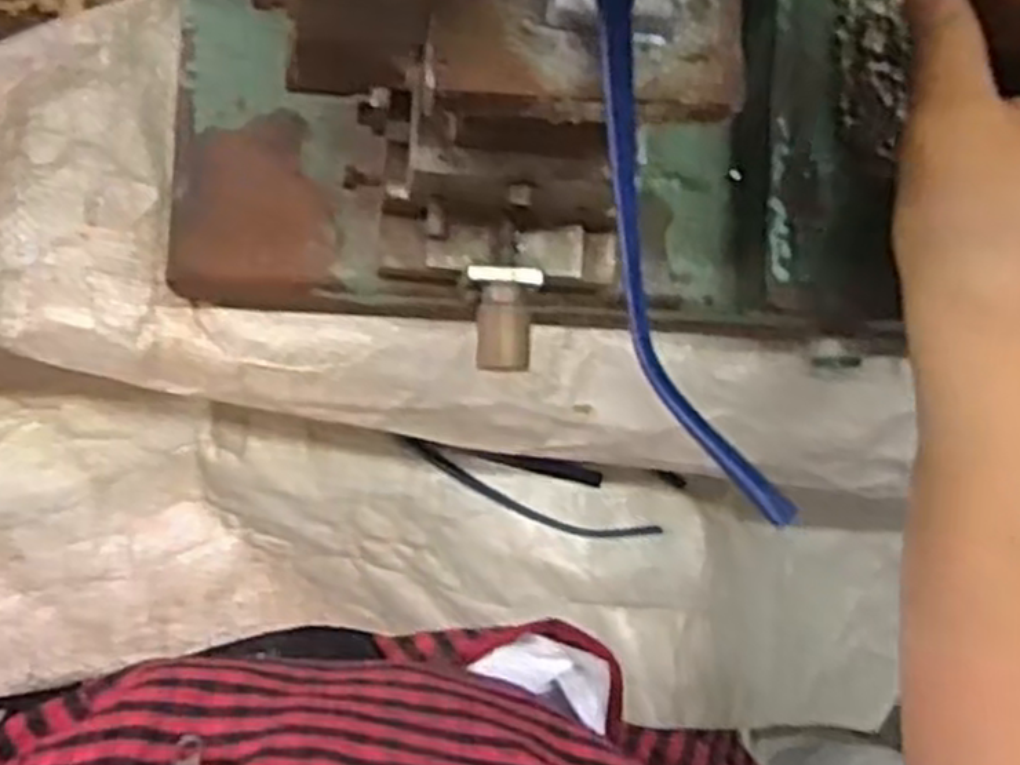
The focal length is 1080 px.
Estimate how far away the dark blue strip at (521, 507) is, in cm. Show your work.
Endpoints: (399, 440), (662, 534)
Actual size ≈ 15.6 cm
Size in the image = √((662 − 399)² + (534 − 440)²) = 279 px
Depth = focal length × actual size ÷ size in the image = 1080 × 15.6 ÷ 279 = 60.4 cm
